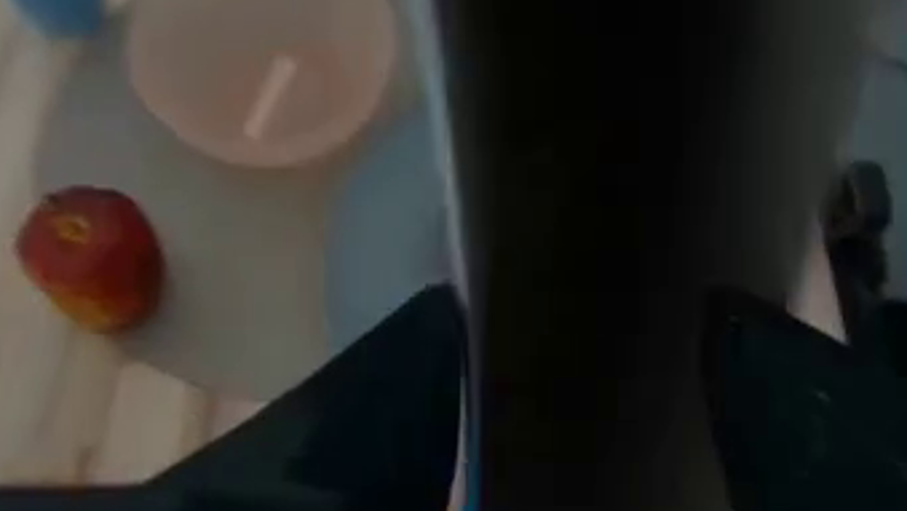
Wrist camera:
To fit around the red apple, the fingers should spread 3.5 inches.
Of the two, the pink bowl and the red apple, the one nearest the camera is the red apple.
